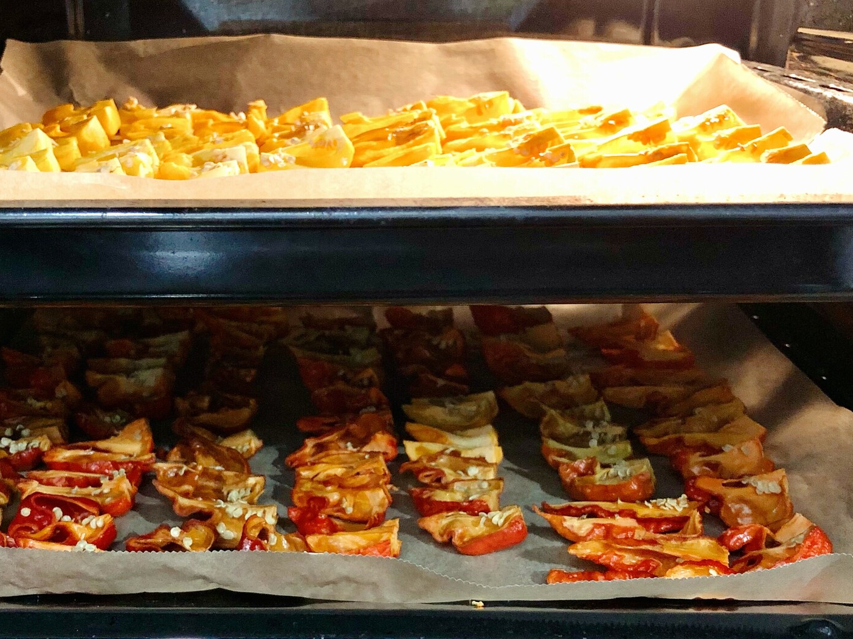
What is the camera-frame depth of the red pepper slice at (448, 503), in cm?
40.9
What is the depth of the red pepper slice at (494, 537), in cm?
39.0
